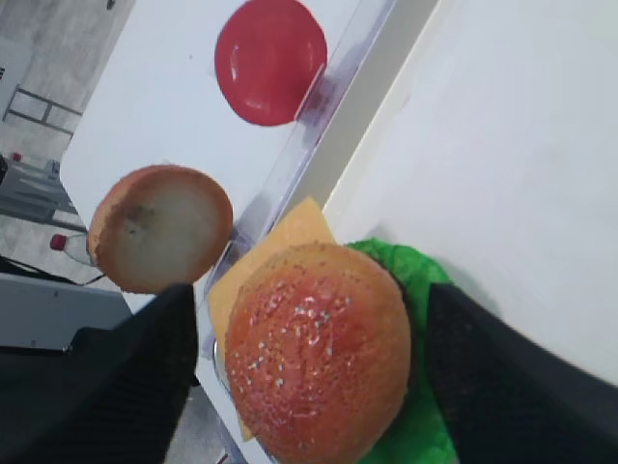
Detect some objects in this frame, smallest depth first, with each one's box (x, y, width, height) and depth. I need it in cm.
1. brown bun half: [225, 244, 186, 220]; 18.5 cm
2. green lettuce: [350, 239, 107, 225]; 21.0 cm
3. yellow cheese slice: [209, 198, 126, 242]; 24.2 cm
4. red tomato slice: [215, 0, 112, 126]; 29.9 cm
5. brown bun half: [88, 165, 145, 128]; 31.5 cm
6. plastic bottle: [49, 234, 47, 33]; 101.1 cm

